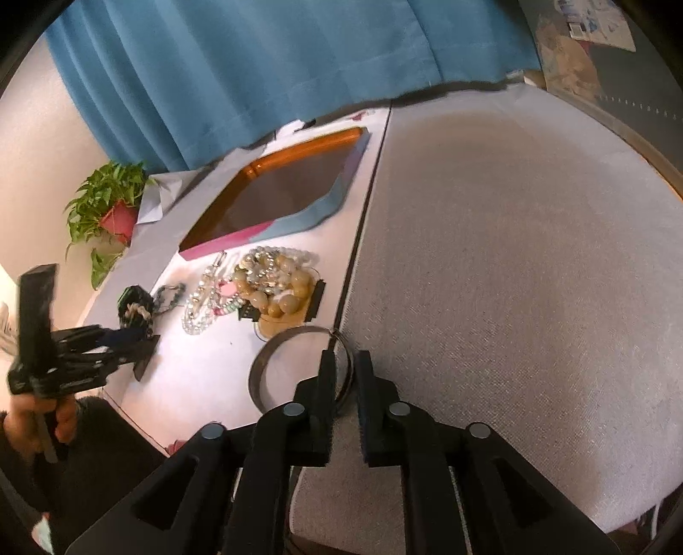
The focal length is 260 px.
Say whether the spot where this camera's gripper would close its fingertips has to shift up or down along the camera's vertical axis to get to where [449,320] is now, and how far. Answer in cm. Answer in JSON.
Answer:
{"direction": "up", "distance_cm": 2.0}

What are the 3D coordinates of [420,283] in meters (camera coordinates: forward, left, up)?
(0.147, -0.045, 0.003)

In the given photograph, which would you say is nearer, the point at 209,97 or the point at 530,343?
the point at 530,343

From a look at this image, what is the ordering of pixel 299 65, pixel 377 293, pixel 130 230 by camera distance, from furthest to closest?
pixel 130 230 > pixel 299 65 > pixel 377 293

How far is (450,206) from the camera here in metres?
0.179

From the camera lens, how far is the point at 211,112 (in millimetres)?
556

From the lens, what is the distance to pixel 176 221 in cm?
49.7

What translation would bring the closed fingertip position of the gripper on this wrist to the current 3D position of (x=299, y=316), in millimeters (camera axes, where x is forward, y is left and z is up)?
(37, 28, 18)

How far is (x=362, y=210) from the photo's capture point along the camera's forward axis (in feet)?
0.712

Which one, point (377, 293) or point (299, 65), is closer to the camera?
point (377, 293)

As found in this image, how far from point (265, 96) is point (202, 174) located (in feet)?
1.073

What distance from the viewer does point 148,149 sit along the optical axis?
60.3 centimetres

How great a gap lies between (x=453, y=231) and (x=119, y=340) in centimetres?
29.8

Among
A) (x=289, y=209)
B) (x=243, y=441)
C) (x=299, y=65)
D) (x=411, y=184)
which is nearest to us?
(x=243, y=441)

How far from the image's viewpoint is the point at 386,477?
0.290ft

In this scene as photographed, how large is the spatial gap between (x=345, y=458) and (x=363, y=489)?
1.7 centimetres

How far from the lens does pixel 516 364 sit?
9.7 cm

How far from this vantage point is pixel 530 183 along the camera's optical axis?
0.162 metres

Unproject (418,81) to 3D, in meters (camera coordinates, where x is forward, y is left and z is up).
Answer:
(0.362, -0.140, 0.384)

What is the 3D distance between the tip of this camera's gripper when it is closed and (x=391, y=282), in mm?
55

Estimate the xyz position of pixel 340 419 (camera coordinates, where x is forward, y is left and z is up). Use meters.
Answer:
(0.113, 0.001, -0.061)

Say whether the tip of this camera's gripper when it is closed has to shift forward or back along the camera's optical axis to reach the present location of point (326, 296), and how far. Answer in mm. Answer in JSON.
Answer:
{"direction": "forward", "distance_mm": 39}

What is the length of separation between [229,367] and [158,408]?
8.7 cm

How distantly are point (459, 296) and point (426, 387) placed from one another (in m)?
0.052

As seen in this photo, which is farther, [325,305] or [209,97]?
[209,97]

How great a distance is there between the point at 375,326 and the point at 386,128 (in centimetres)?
34.2

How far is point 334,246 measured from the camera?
199mm
